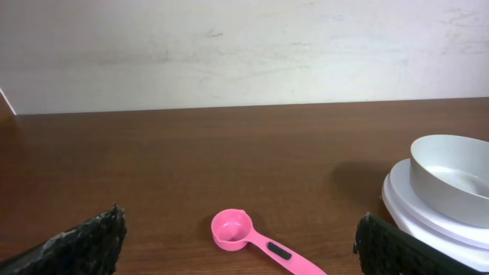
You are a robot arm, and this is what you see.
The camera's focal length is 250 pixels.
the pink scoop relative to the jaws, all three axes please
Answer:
Left by 0.4 in; down by 6.2 in; forward by 5.6 in.
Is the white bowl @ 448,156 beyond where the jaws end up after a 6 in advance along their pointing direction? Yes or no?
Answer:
Yes.
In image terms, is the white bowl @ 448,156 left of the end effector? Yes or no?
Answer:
No.
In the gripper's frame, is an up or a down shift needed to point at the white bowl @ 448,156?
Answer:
Down.
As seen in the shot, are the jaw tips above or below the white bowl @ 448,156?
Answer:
Below.
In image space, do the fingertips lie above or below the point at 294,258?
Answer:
Above.
